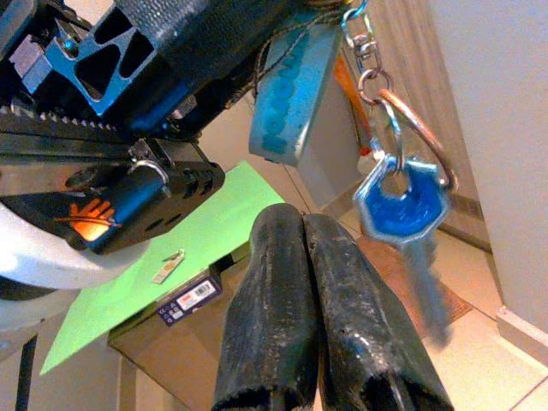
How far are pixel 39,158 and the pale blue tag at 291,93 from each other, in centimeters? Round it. 6 centimetres
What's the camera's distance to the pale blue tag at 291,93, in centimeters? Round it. 9 centimetres
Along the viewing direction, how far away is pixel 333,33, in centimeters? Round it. 8 centimetres
